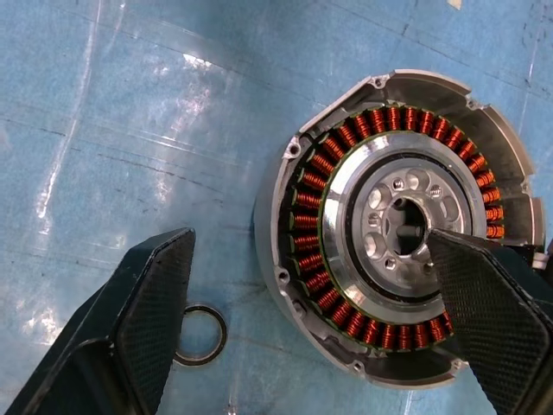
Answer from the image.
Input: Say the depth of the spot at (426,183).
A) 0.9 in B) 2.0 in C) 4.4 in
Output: C
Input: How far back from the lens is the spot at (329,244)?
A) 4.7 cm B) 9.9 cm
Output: B
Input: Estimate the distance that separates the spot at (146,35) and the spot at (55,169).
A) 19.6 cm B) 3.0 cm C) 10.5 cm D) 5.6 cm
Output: D
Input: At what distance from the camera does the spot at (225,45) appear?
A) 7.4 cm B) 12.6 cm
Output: B
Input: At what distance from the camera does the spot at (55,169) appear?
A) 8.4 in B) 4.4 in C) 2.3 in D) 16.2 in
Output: B
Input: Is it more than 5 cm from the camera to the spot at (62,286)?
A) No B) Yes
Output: B
